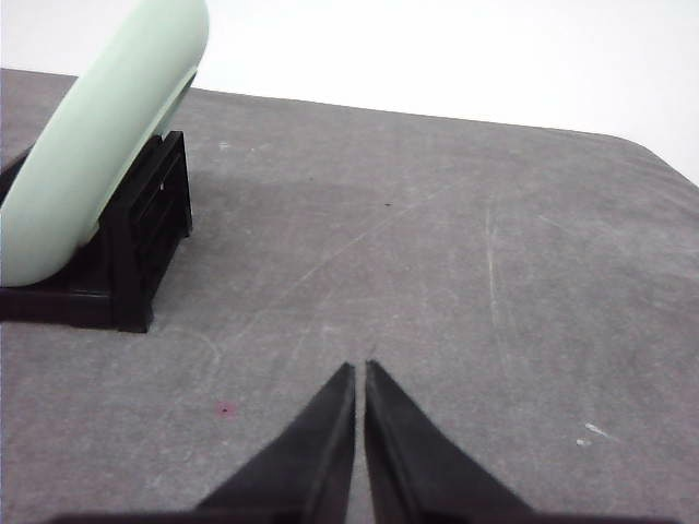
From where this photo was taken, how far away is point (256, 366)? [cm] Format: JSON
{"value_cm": 27.6}
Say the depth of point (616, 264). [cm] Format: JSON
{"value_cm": 40.9}
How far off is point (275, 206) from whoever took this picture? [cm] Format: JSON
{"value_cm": 42.9}
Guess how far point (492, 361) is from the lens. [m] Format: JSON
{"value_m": 0.299}
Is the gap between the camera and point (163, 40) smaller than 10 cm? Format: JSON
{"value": false}
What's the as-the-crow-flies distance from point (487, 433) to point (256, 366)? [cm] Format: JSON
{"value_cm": 12.9}
